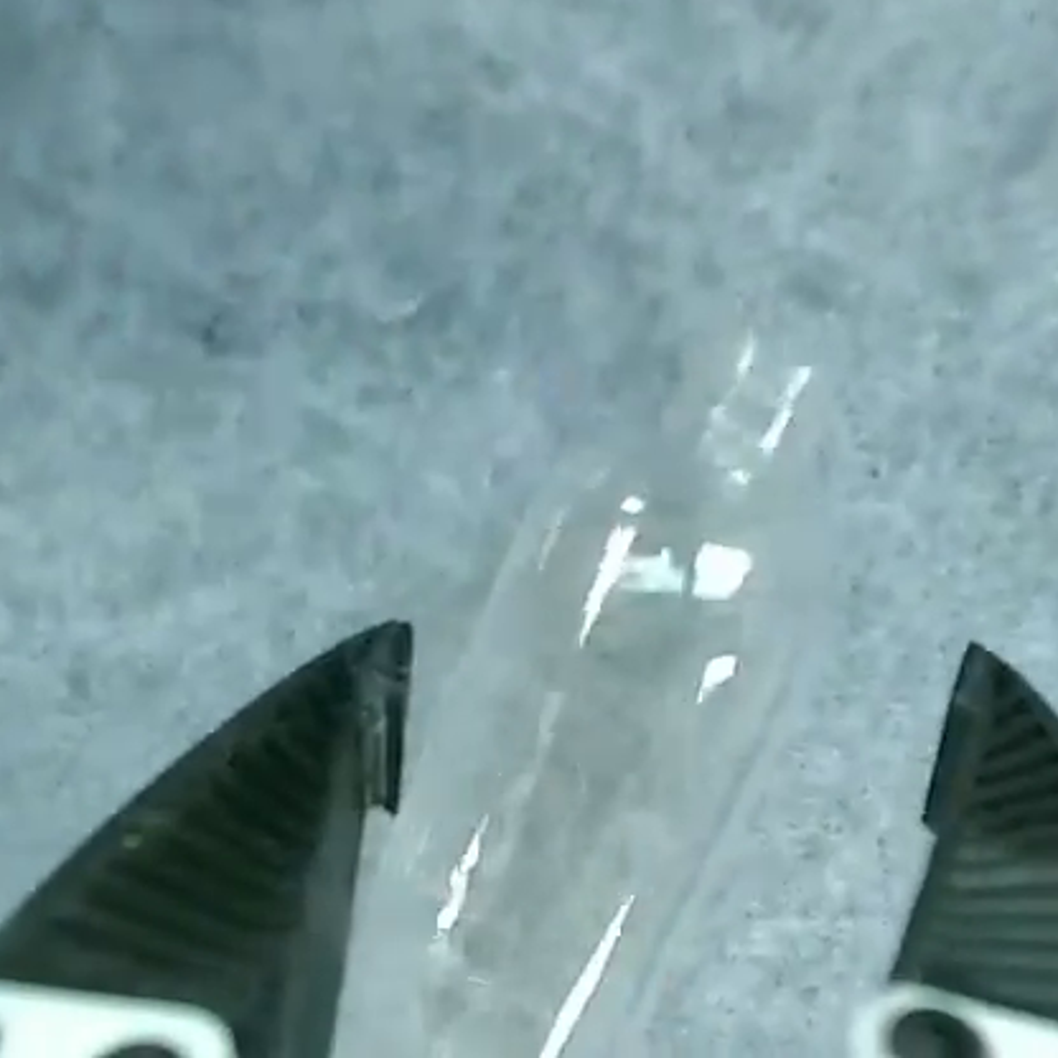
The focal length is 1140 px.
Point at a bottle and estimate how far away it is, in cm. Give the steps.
Position in the image: (609, 715)
Edges: (463, 658), (749, 791)
Size in the image = √((749 − 463)² + (791 − 658)²) = 315 px
Real size ≈ 4.8 cm
Depth = focal length × real size / size in the image = 1140 × 4.8 / 315 = 17.4 cm
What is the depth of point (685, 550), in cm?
16.1
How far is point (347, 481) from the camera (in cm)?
15.6
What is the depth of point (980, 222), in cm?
15.1
